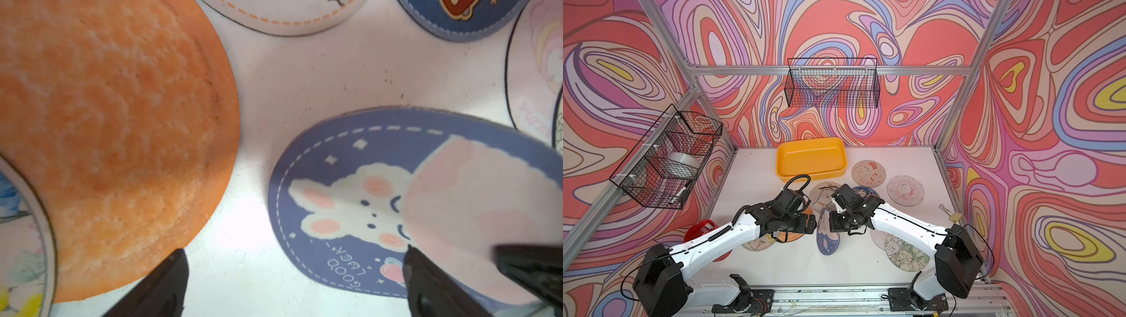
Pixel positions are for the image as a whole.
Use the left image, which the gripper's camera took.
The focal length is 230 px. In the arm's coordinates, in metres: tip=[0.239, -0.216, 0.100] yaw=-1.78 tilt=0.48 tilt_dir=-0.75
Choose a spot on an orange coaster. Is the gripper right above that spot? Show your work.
Orange coaster: at (85, 107)
Spot straight below the gripper: (265, 201)
Offset right in the picture: about -0.109 m
Offset up in the picture: about 0.062 m
Picture right, in the arm's axes = (cos(yaw), sin(yaw)) = (cos(-1.78), sin(-1.78)) = (-0.208, -0.978)
Picture up, in the arm's axes = (-sin(yaw), cos(yaw)) = (0.978, -0.208)
Move = offset right * picture right + offset up * picture up = -0.109 * (-0.208, -0.978) + 0.062 * (0.978, -0.208) = (0.083, 0.094) m
Target = tip + move = (0.239, -0.216) + (0.083, 0.094) = (0.322, -0.122) m
Length of the move = sqrt(0.083^2 + 0.094^2) = 0.125 m
Lined up (within 0.02 m)? 0.125 >= 0.02, so no
